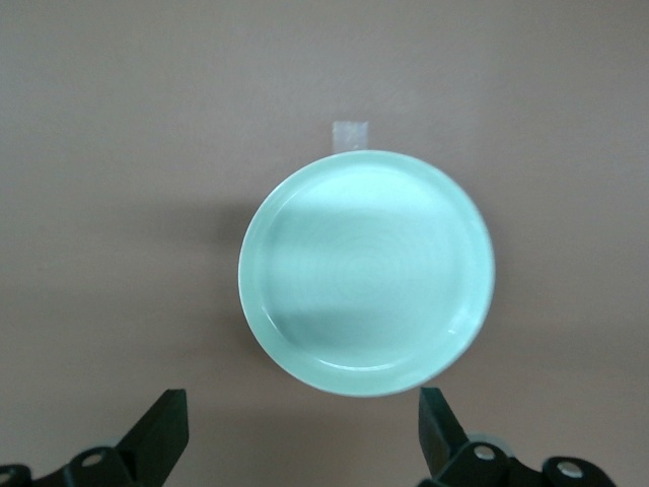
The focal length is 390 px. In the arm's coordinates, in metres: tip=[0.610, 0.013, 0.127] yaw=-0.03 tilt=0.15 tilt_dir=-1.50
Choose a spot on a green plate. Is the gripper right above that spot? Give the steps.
Green plate: pixel (366, 263)
Spot straight below the gripper: (311, 287)
Offset right in the image ≈ 0.041 m
Offset up in the image ≈ 0.018 m
Image right, in the arm's axes = (cos(yaw), sin(yaw)) = (cos(-0.03), sin(-0.03)) = (1.000, -0.030)
Image up, in the arm's axes = (-sin(yaw), cos(yaw)) = (0.030, 1.000)
Move = offset right × image right + offset up × image up = 0.041 × (1.000, -0.030) + 0.018 × (0.030, 1.000) = (0.042, 0.017) m
Target = tip + move = (0.610, 0.013) + (0.042, 0.017) = (0.652, 0.030) m
Length of the move = √(0.042² + 0.017²) = 0.045 m
Lined up (within 0.02 m)? 0.045 ≥ 0.02, so no
